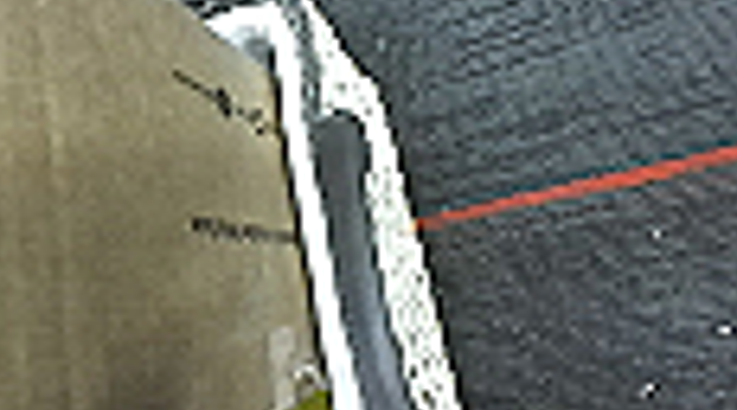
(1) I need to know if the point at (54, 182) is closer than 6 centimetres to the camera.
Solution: No.
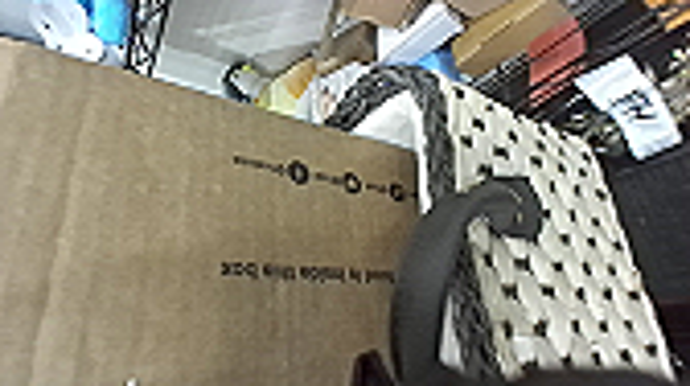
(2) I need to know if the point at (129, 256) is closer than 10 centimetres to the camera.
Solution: No.
